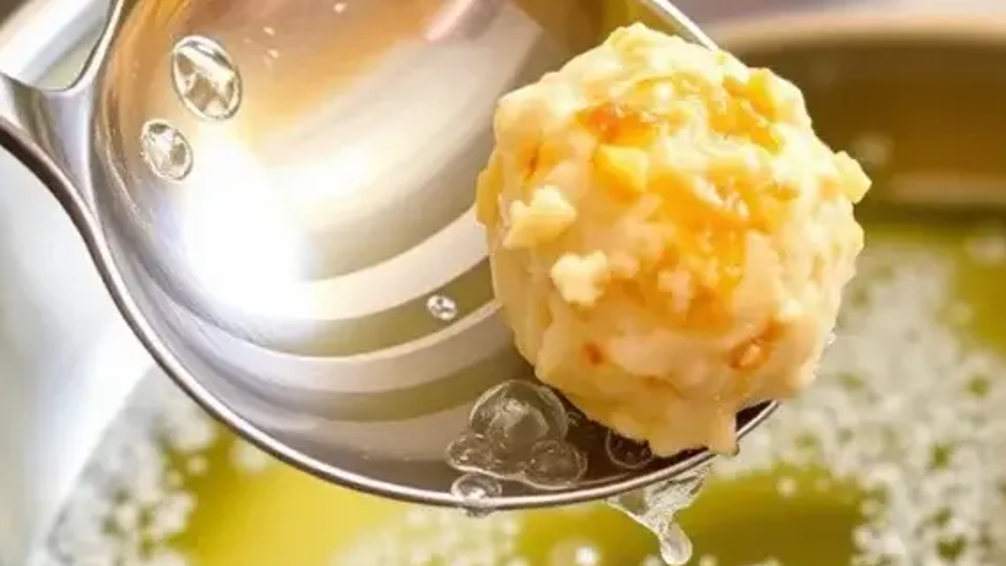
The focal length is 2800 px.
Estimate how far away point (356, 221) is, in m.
0.297
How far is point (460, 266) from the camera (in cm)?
29.7
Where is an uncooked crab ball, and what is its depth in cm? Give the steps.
Location: (669, 236)
Endpoints: (603, 41), (731, 450)
Apparent size = sqrt((731 - 603)^2 + (450 - 41)^2) = 429 px
True size: about 4.1 cm
Depth = focal length * true size / apparent size = 2800 * 4.1 / 429 = 26.8 cm
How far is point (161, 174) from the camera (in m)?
0.287
